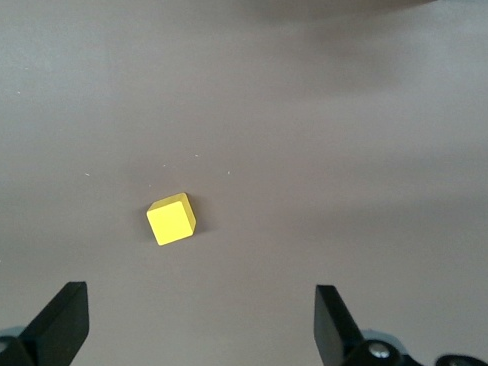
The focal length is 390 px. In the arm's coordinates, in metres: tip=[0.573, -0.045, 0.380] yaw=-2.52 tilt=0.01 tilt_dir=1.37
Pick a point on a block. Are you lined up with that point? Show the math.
Block: at (171, 217)
Where the gripper would land: (222, 162)
Offset right in the picture ~ -0.064 m
Offset up in the picture ~ -0.061 m
Picture right, in the arm's axes = (cos(yaw), sin(yaw)) = (cos(-2.52), sin(-2.52)) = (-0.813, -0.582)
Picture up, in the arm's axes = (-sin(yaw), cos(yaw)) = (0.582, -0.813)
Move = offset right * picture right + offset up * picture up = -0.064 * (-0.813, -0.582) + (-0.061) * (0.582, -0.813) = (0.017, 0.087) m
New position = tip + move = (0.573, -0.045) + (0.017, 0.087) = (0.590, 0.042) m
Length of the move = sqrt(0.017**2 + 0.087**2) = 0.089 m
Lined up (within 0.02 m)? 0.089 >= 0.02, so no
